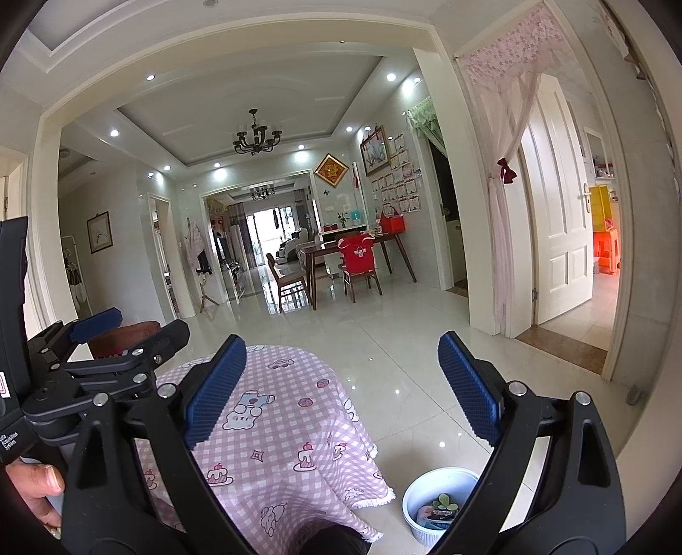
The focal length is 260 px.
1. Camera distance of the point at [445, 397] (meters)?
Approximately 1.183 m
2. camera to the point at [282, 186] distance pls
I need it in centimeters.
Approximately 490.8 cm
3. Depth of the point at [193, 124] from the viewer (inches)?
Approximately 97.3 in
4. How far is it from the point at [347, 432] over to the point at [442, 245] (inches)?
Approximately 103.8 in
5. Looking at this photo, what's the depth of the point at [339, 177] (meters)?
Approximately 4.677 m
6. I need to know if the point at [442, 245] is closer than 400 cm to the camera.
Yes
